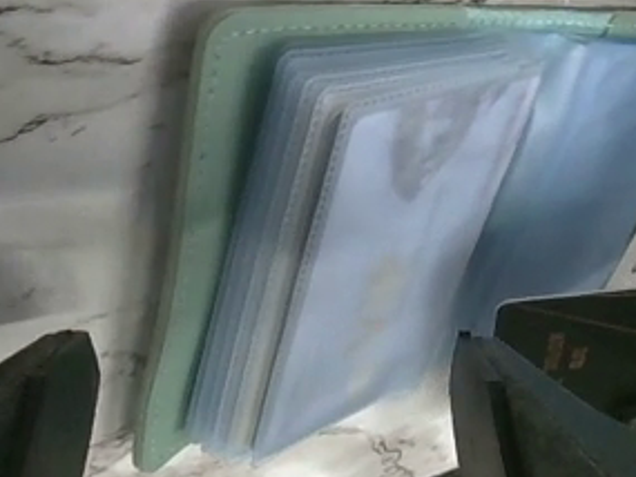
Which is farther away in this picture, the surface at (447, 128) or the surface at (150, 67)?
the surface at (447, 128)

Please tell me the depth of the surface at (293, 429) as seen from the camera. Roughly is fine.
194 millimetres

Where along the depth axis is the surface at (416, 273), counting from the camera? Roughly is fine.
190 millimetres

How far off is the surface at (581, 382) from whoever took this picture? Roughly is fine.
208 millimetres

